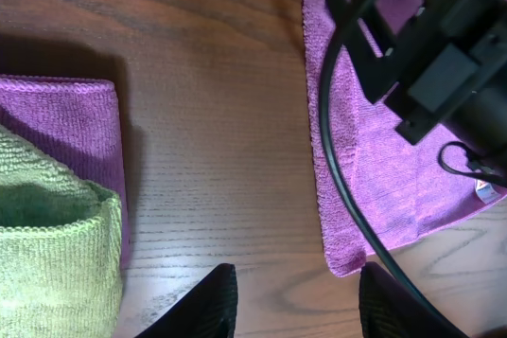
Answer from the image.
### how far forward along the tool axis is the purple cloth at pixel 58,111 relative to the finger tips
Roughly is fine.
0.07 meters

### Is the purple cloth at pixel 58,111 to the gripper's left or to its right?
Left

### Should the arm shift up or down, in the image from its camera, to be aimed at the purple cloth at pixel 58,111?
Up

